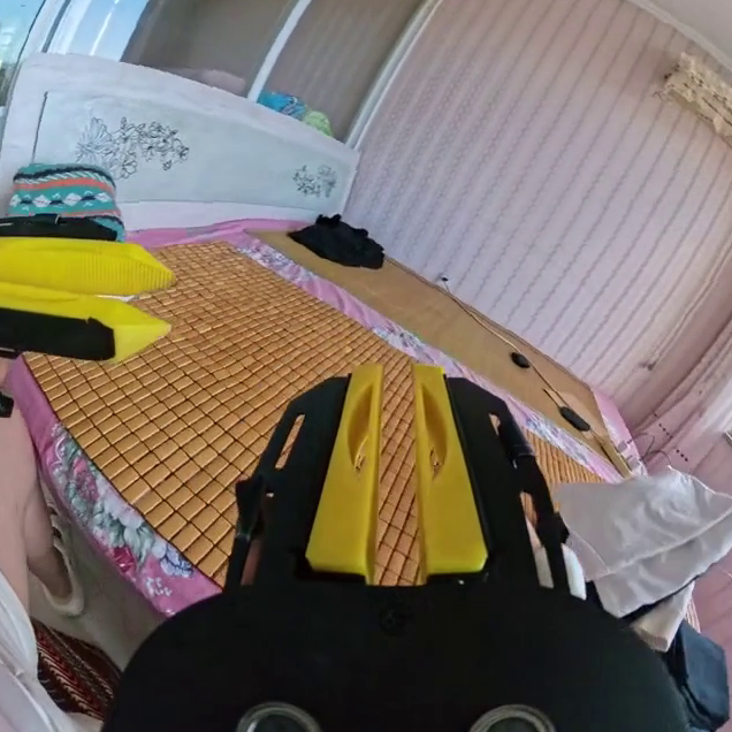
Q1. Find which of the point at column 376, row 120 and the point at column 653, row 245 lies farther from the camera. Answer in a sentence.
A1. That would be the point at column 376, row 120.

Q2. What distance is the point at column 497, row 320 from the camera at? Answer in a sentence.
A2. It's 2.12 m away.

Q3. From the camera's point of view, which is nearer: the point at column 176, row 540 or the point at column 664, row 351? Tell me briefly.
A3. the point at column 176, row 540

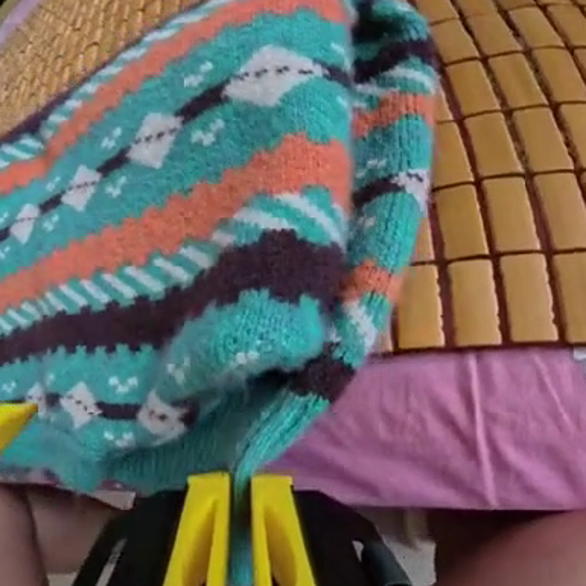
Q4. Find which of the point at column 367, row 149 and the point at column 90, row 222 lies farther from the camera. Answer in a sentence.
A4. That would be the point at column 90, row 222.

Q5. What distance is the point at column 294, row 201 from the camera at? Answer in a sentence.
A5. It's 0.19 m away.

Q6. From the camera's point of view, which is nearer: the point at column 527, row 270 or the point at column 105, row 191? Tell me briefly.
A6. the point at column 527, row 270

